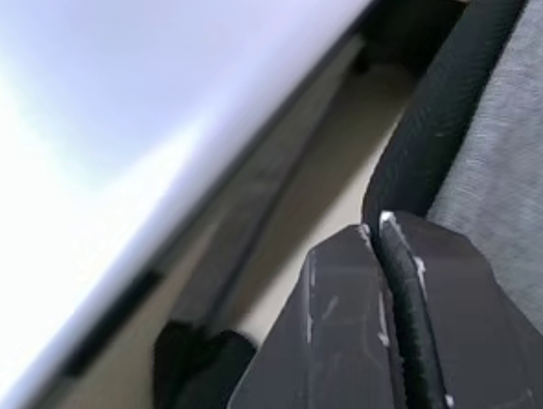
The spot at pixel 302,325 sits 7 centimeters from the camera.
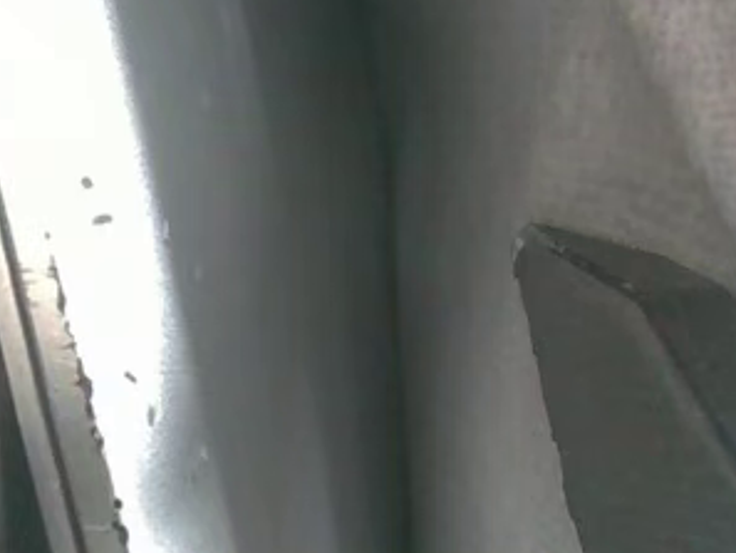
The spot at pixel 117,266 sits 8 centimeters from the camera.
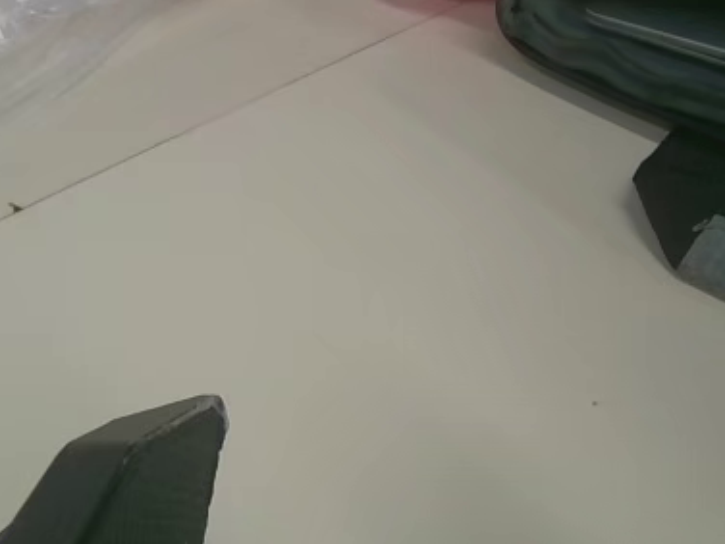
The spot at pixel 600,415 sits 18 centimeters from the camera.
